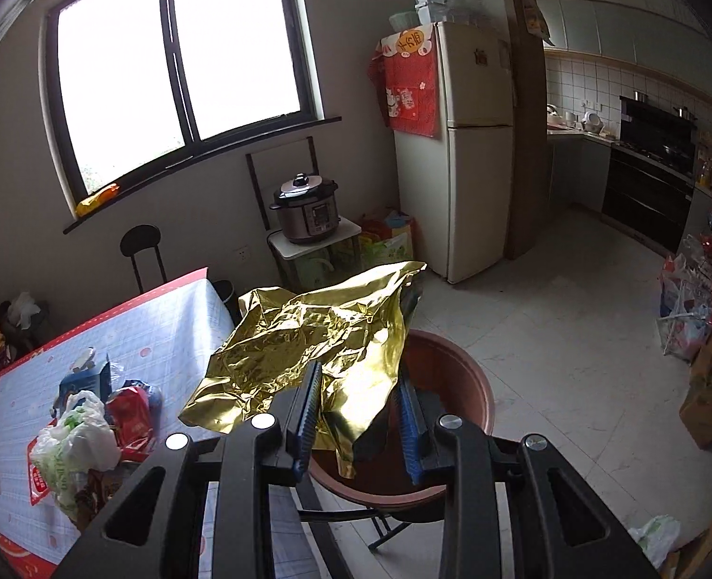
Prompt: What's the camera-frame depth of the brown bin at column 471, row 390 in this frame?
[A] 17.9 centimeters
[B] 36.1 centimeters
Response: B

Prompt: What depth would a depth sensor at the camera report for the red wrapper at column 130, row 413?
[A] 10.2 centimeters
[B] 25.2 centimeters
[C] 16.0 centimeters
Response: B

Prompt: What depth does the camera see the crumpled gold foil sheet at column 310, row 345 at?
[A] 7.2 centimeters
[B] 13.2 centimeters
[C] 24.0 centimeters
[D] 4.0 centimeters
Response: B

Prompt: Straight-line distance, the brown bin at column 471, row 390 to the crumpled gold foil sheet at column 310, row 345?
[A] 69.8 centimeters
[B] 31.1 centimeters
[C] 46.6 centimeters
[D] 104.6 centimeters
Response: B

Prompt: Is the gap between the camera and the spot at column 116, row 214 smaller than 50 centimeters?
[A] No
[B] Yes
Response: A

